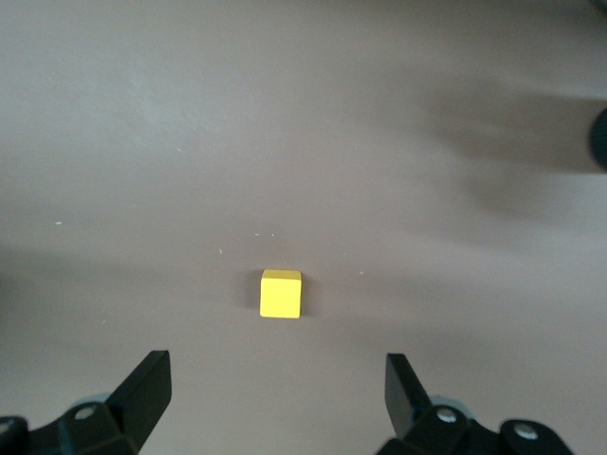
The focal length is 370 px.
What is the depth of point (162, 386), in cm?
14.3
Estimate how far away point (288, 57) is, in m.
0.464
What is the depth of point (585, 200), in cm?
49.1
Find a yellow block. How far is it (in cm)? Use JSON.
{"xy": [281, 284], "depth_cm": 45.2}
